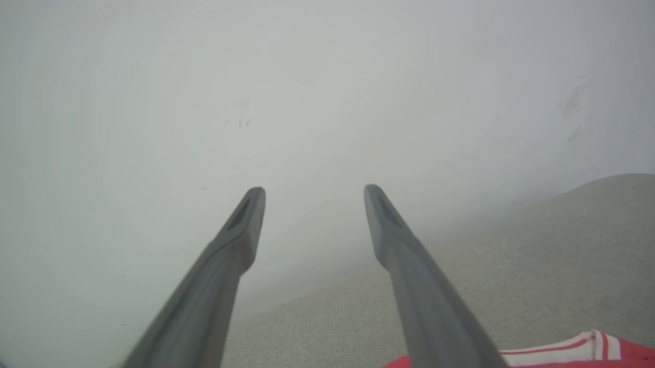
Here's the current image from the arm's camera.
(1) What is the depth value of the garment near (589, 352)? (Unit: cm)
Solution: 20.6
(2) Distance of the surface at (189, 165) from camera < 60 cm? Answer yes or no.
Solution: yes
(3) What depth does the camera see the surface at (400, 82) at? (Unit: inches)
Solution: 17.9
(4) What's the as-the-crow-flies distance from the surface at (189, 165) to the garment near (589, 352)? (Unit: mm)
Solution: 567
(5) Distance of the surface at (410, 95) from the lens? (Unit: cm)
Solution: 46.4
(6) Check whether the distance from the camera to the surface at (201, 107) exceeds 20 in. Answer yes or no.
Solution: no
